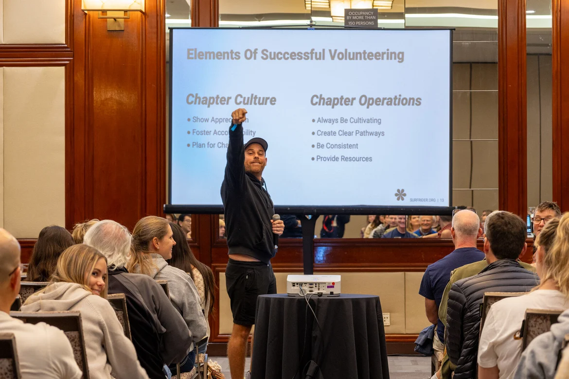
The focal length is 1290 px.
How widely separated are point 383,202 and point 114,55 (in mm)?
2948

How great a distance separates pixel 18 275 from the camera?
3275mm

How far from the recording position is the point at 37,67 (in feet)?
37.3

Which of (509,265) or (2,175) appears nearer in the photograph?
(509,265)

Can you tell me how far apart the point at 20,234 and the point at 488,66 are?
4401 millimetres

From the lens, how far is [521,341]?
13.4ft

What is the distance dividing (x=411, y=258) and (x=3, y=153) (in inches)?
146

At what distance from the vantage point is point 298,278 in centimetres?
649

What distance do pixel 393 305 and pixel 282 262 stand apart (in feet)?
3.42

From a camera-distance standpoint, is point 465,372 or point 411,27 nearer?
point 465,372

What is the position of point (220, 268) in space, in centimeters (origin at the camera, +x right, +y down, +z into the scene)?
(-56, 69, 1123)

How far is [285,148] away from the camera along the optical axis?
10016 mm

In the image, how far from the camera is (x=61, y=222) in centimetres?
1137

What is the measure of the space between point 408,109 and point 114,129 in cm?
275

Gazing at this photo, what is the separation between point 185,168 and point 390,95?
1707 millimetres

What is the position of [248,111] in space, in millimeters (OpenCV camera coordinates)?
(-283, -607, 10086)

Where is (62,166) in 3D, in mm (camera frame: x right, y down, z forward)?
(-1953, -204, 11367)

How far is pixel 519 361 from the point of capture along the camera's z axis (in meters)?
3.20

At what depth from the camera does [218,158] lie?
33.0 feet

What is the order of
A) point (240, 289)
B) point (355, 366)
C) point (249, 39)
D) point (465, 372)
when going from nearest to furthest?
1. point (465, 372)
2. point (355, 366)
3. point (240, 289)
4. point (249, 39)

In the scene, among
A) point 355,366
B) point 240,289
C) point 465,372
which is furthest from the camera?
point 240,289

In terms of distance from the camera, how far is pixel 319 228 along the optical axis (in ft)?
37.1

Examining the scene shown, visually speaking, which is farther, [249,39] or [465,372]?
[249,39]
